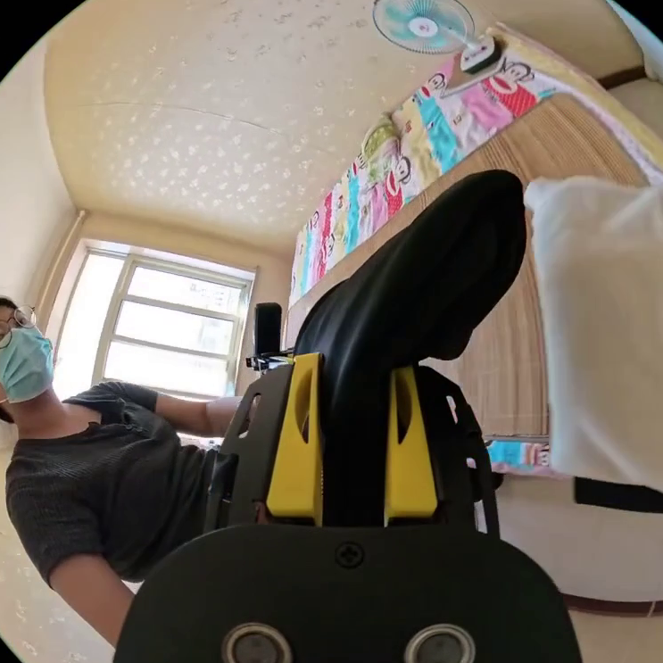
- the point at (148, 311) distance from viewpoint: 6.3 feet
- camera-to-point at (176, 298) distance: 6.7 feet
- shallower of the point at (249, 270) and the point at (319, 181): The point at (319, 181)
- depth of the point at (225, 286): 7.3 feet
